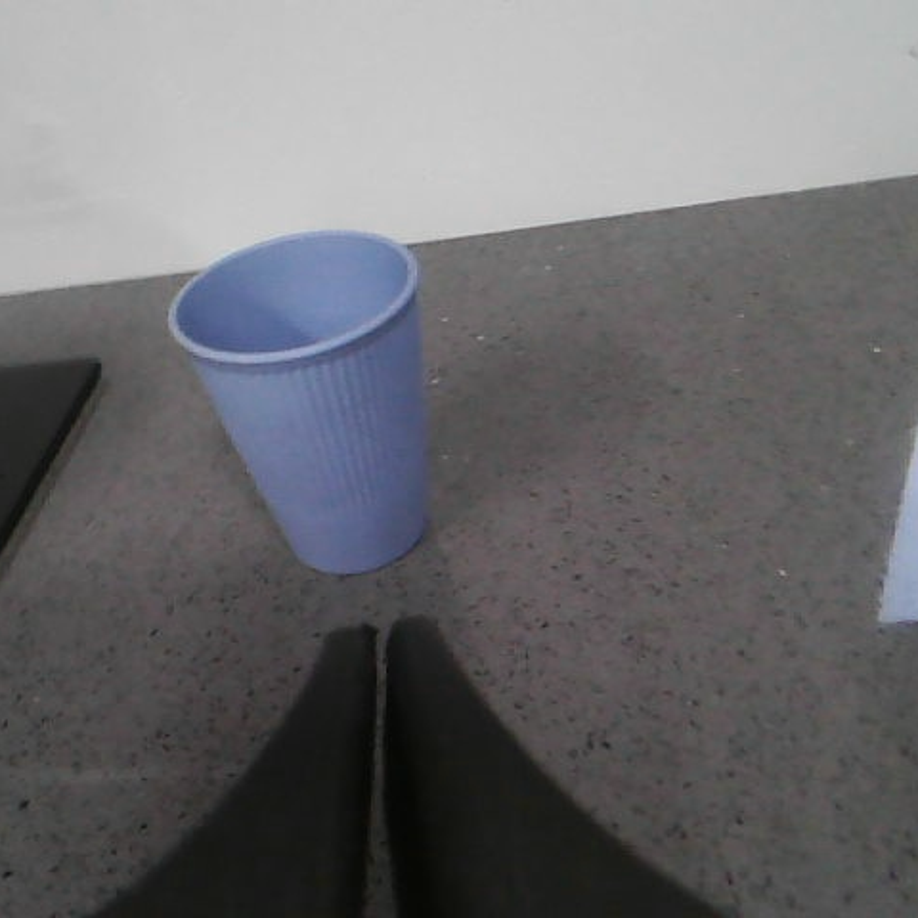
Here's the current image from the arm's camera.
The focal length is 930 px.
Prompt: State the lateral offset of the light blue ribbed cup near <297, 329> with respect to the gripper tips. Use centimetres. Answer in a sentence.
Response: For the fingers to line up with the light blue ribbed cup near <297, 329>, the hand should shift 2.9 cm to the left.

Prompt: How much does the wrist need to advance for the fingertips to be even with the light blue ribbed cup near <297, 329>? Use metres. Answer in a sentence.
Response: Moving straight along its axis, the tool tip reaches the level of the light blue ribbed cup near <297, 329> after 0.240 m.

